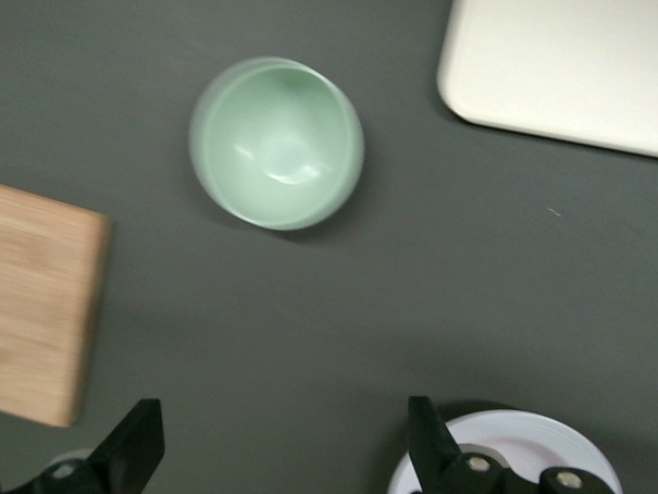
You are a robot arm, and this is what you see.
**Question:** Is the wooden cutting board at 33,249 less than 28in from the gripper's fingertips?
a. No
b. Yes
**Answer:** b

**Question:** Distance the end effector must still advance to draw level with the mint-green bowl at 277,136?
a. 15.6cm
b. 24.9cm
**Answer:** b

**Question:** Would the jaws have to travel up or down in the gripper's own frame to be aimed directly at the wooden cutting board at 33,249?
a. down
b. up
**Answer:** b

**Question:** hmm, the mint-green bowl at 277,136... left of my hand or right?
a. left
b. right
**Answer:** a

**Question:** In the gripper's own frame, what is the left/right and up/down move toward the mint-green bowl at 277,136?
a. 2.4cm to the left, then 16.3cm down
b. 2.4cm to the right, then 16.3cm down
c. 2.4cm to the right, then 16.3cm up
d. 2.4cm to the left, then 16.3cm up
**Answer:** d

